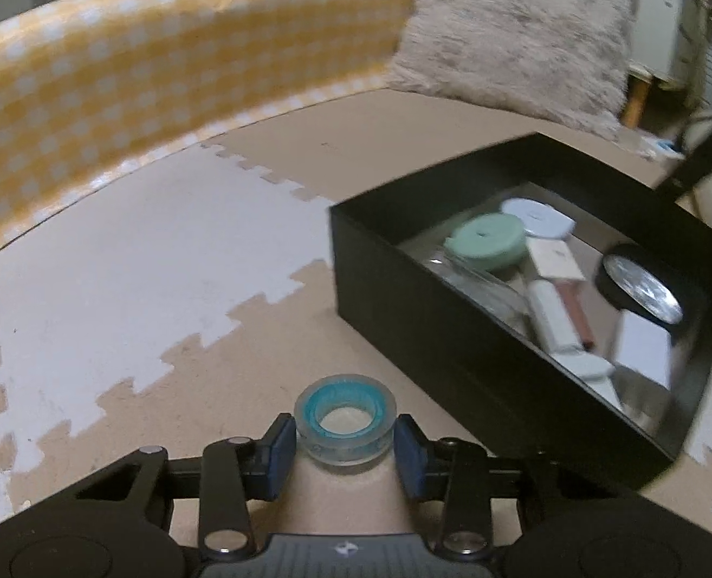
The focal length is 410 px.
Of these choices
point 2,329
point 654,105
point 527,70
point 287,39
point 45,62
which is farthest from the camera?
point 654,105

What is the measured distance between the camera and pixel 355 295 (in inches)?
7.82

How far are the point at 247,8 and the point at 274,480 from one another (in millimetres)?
462

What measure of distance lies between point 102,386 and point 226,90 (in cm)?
38.0

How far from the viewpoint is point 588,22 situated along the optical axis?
1.331ft

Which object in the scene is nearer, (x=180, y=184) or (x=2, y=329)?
(x=2, y=329)

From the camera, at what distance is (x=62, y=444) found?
0.530ft

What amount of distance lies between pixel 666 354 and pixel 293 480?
198 millimetres

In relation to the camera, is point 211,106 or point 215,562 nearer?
point 215,562

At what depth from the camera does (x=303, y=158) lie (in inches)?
15.31

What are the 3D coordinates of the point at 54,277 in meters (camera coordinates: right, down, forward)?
(-0.248, -0.016, 0.267)

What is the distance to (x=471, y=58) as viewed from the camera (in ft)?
1.618

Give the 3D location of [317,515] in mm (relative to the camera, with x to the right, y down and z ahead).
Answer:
(-15, 91, 145)

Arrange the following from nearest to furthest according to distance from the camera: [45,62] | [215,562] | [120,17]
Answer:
[215,562], [45,62], [120,17]

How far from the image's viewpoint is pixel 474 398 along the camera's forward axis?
0.154m

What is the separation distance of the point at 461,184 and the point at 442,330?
0.433 ft

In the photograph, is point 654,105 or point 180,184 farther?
point 654,105

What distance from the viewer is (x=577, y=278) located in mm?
215

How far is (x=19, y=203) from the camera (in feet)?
1.043

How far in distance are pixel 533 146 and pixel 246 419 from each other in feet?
0.891

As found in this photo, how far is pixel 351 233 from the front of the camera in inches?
6.88

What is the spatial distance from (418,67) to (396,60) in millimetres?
45

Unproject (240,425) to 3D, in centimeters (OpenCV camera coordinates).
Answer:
(-5.4, 6.3, 17.6)
